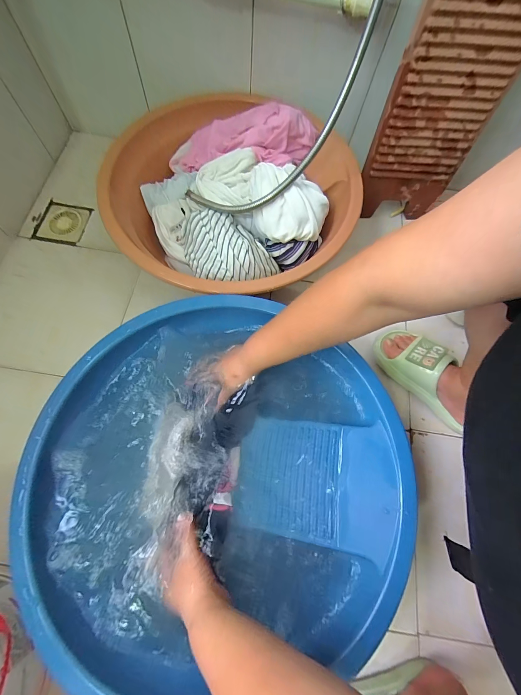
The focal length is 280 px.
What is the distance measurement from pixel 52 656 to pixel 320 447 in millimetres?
370

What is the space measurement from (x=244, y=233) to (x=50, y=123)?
0.636 metres

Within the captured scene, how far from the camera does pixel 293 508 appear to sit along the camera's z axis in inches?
14.90

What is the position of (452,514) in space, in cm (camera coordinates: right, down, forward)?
(34.5, 30.0, 50.1)

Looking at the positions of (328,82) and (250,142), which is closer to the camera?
(250,142)

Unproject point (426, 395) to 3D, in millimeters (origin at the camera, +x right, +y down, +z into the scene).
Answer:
(318, 92, 533)

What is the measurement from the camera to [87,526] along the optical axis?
35.3cm

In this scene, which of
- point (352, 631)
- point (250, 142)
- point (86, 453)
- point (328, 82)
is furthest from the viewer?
point (328, 82)

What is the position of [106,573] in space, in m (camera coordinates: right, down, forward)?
(-0.187, 0.274, 0.338)

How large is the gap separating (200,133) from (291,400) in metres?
0.603

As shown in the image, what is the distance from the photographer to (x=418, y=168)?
600mm

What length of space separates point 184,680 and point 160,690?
2.5 centimetres

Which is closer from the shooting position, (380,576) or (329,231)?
(380,576)

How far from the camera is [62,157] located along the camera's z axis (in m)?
0.754

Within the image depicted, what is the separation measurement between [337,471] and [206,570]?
0.669 feet

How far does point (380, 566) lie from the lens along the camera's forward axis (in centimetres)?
33.5

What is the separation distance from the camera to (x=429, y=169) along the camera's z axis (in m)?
0.604

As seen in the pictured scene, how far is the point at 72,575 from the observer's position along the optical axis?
1.086 ft

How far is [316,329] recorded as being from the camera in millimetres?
327

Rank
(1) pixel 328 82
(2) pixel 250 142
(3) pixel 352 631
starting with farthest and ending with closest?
(1) pixel 328 82 → (2) pixel 250 142 → (3) pixel 352 631

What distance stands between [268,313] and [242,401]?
142mm

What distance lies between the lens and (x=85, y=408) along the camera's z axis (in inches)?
15.71

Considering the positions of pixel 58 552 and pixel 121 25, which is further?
pixel 121 25
